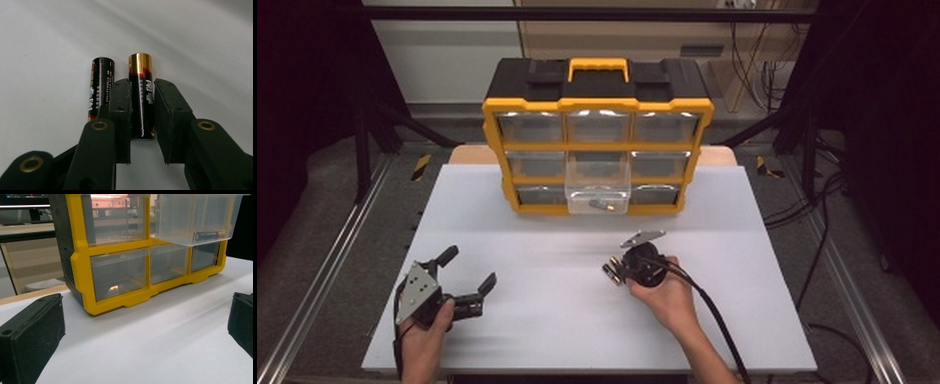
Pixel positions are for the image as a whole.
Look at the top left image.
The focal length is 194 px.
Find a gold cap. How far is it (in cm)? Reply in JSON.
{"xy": [140, 67], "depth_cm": 9.7}
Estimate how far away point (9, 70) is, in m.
0.13
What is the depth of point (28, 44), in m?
0.14
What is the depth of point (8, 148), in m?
0.11
